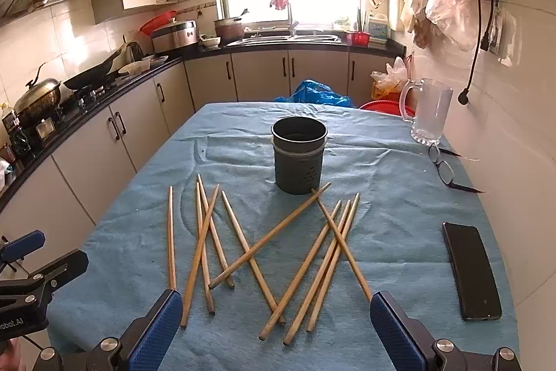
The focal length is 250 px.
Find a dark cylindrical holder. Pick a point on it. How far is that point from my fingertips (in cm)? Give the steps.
Where the fingertips would meet: at (278, 291), depth ≈ 12.9 cm
Dark cylindrical holder: at (293, 147), depth ≈ 32.3 cm
Forward = object depth - fingertip depth = 32.3 - 12.9 = 19.4 cm
Right of the fingertips ≈ 2.1 cm
Down from the fingertips ≈ -13.8 cm
Distance = √(forward² + right² + down²) = √(19.4² + 2.1² + (-13.8)²) = 23.9 cm
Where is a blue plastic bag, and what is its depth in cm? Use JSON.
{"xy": [311, 92], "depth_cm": 91.9}
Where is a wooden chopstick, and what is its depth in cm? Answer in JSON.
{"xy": [286, 221], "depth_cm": 34.0}
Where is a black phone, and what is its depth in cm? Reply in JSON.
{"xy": [479, 300], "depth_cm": 23.3}
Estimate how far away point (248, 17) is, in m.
1.494
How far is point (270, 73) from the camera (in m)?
1.356
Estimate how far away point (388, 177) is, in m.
0.412
